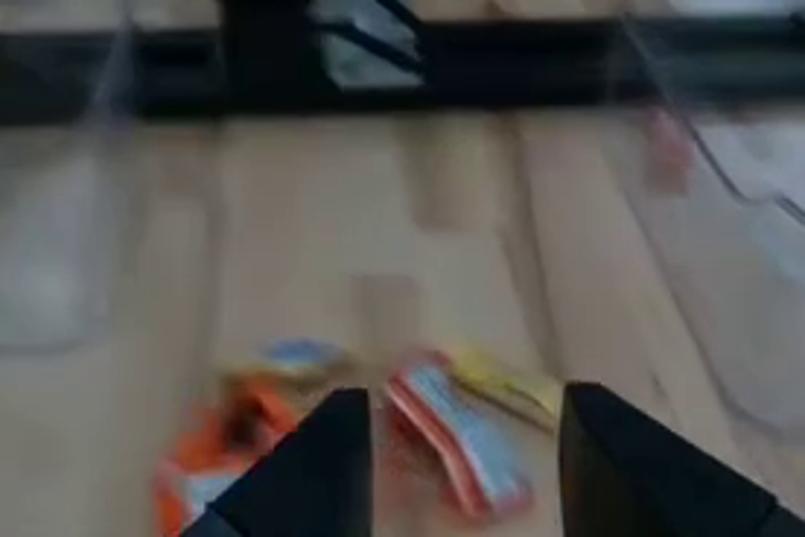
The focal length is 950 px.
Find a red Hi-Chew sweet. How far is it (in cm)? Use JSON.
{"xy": [491, 491], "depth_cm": 33.6}
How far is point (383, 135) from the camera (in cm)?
52.3
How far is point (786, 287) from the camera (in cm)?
43.1
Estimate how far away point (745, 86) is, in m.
0.540
